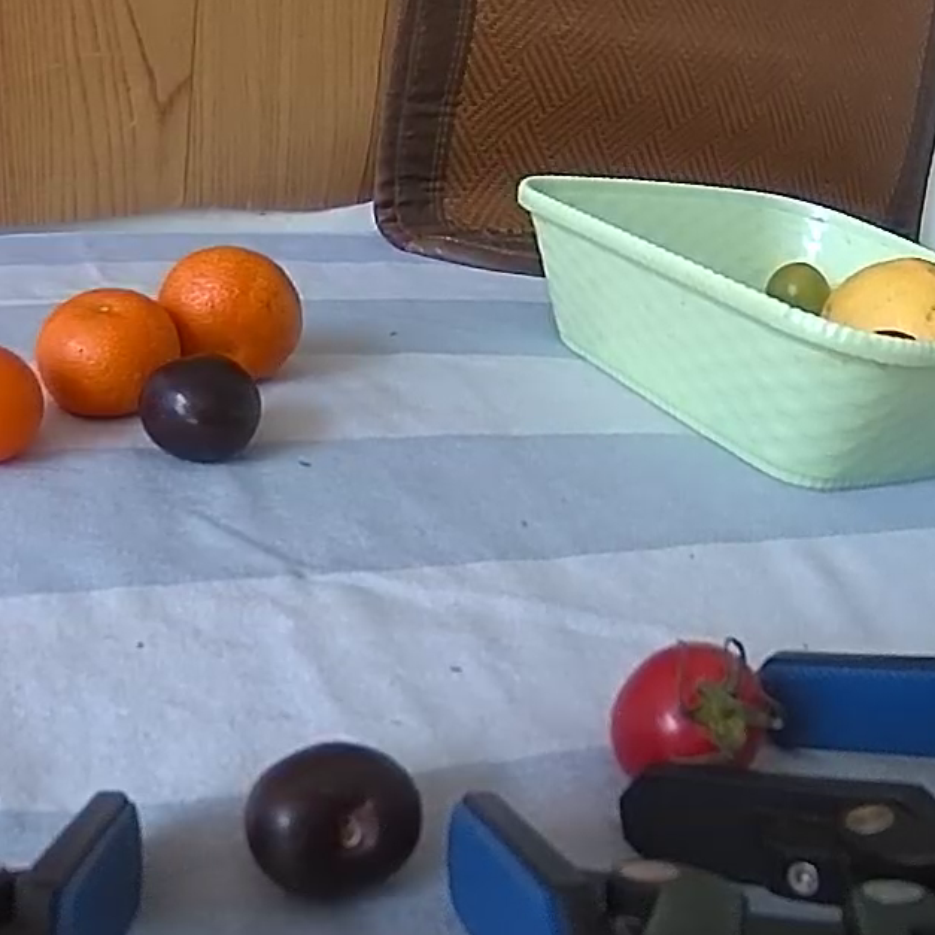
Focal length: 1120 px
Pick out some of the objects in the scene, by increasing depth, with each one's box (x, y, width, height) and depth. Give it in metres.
dark purple tomato: [245, 743, 177, 158]; 0.156 m
dark purple tomato: [139, 355, 123, 109]; 0.268 m
orange tomato: [36, 289, 147, 129]; 0.280 m
orange tomato: [158, 246, 145, 134]; 0.301 m
green fruit: [765, 261, 66, 54]; 0.416 m

